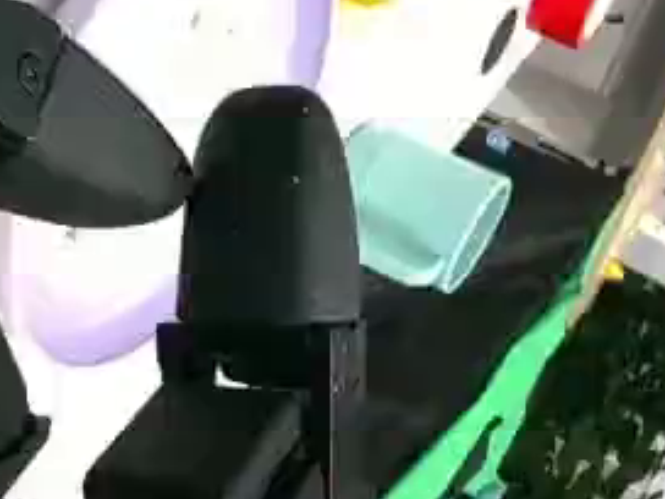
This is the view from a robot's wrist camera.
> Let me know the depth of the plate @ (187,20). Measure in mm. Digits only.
366
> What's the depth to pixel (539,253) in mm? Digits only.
1148
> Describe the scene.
Black gripper parts fill much of the left and centre, in front of a white area with a curved lilac edge. A pale teal cup lies on its side on a dark surface to the right. A bright green strip runs diagonally at the lower right, and a red object is partly in view at the top.
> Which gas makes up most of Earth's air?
Nitrogen makes up most of Earth's air.
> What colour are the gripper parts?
The gripper parts are black.
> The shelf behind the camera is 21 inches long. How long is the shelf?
The shelf is 21 inches long.
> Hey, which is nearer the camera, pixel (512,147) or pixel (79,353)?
pixel (79,353)
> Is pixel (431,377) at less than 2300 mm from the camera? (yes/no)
yes
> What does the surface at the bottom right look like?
It is dark with irregular pale specks and patches.
